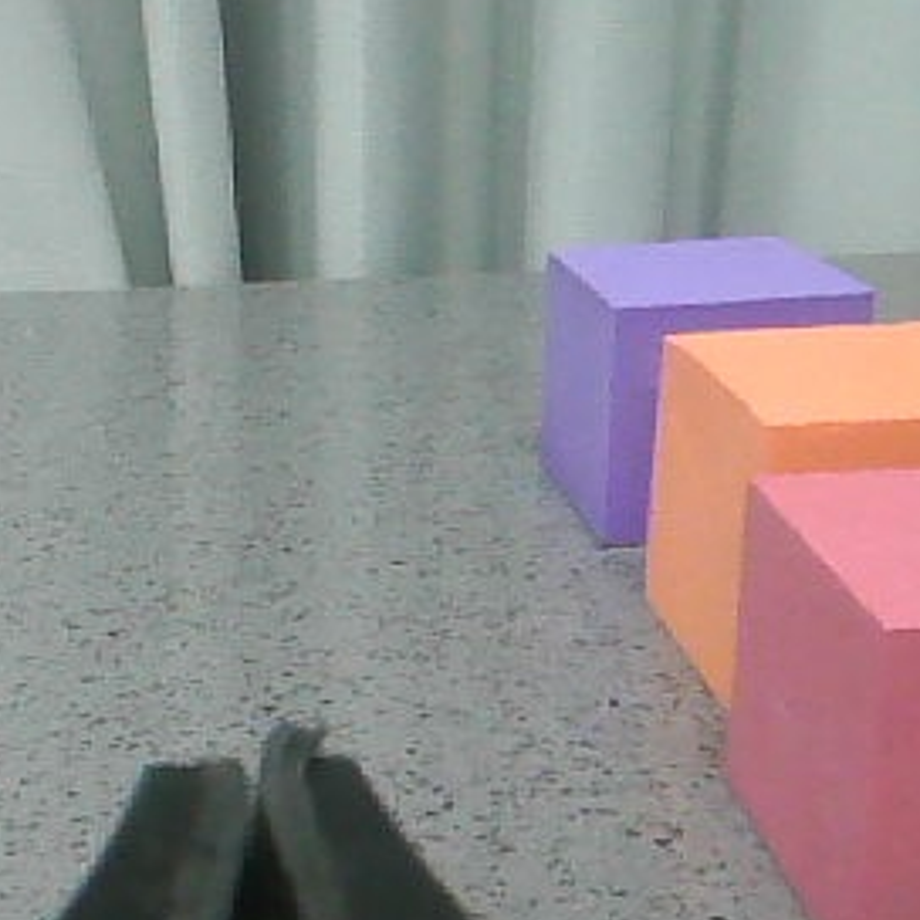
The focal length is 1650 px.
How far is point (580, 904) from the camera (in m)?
0.266
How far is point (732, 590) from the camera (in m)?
0.314
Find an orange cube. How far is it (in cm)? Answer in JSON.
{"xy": [820, 394], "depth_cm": 30.7}
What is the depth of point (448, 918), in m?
0.089
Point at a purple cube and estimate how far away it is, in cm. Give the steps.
Position in the image: (624, 299)
Edge pixels: (541, 450), (763, 237)
Size in the image = sqrt((763 - 541)^2 + (450 - 237)^2) = 308 px
Real size: about 7.8 cm
Depth = focal length * real size / size in the image = 1650 * 7.8 / 308 = 41.8 cm
